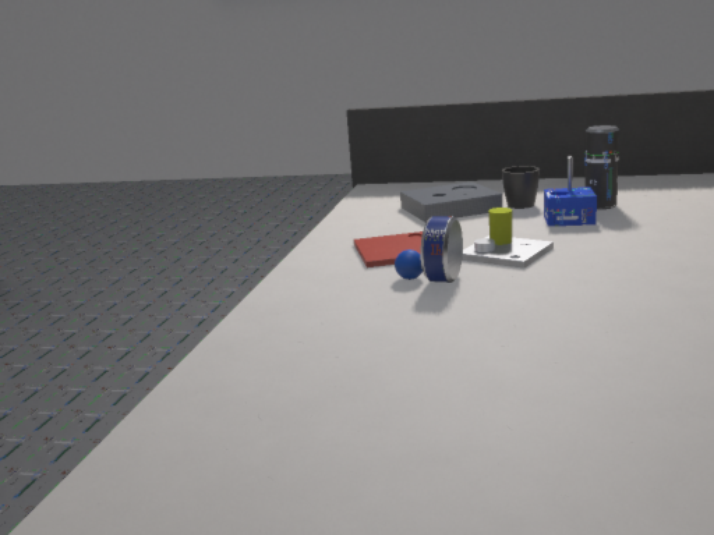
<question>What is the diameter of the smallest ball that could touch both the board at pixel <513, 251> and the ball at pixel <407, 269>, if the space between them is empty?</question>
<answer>3.2 inches.</answer>
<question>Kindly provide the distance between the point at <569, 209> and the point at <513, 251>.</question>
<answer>7.3 inches.</answer>
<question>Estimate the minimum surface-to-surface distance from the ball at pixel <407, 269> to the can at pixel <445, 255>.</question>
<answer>0.3 inches.</answer>
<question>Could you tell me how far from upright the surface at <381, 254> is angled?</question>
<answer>88 deg.</answer>
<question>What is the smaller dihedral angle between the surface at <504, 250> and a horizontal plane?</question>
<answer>2 deg.</answer>
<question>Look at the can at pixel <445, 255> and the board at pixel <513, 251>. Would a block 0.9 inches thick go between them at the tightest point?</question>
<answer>Yep.</answer>
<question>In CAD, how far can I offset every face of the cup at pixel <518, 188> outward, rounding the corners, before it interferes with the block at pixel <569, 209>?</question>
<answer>2.2 inches.</answer>
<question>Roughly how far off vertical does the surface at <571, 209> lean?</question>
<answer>0 deg.</answer>
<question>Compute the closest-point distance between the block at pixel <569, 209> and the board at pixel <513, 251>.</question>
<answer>4.2 inches.</answer>
